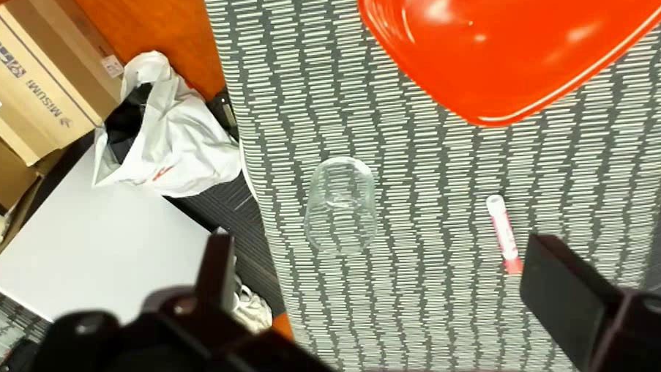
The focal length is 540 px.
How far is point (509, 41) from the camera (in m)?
0.533
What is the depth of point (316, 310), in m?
0.789
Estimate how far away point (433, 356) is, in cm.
80.9
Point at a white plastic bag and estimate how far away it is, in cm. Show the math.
Position in the image: (181, 159)
Endpoints: (162, 194), (178, 75)
Apparent size = √((178 − 162)² + (194 − 75)²) = 120 px
Actual size ≈ 27.6 cm
Distance = focal length × actual size ÷ apparent size = 540 × 27.6 ÷ 120 = 124.2 cm
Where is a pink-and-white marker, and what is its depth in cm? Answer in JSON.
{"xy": [494, 201], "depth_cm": 63.4}
